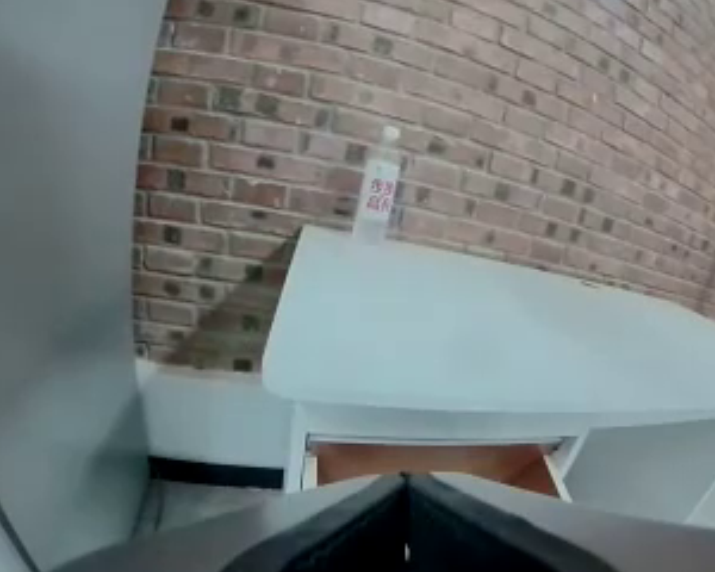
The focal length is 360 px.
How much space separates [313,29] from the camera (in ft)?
2.078

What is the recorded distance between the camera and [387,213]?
2.183ft

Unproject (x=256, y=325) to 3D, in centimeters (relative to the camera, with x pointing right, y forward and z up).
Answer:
(-23.1, 81.1, -8.8)

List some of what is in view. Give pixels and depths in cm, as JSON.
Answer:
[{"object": "brick wall", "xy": [444, 5], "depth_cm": 64.1}]

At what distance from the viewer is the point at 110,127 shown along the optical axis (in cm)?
48.4

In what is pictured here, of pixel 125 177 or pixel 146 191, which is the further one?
pixel 146 191

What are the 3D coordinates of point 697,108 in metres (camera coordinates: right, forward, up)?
(1.028, 0.774, 0.575)

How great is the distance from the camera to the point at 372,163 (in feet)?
2.100

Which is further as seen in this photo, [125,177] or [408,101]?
[408,101]

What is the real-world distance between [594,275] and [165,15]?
1.212 metres

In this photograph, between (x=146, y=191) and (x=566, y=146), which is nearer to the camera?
(x=146, y=191)

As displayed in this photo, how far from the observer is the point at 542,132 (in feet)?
2.477

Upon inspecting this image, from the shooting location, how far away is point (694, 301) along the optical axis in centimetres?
101.6

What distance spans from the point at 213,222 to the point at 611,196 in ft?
3.275

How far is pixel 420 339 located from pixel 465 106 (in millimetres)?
628

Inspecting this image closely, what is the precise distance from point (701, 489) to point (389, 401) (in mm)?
841

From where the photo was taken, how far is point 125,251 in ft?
2.080

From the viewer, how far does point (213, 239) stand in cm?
73.9
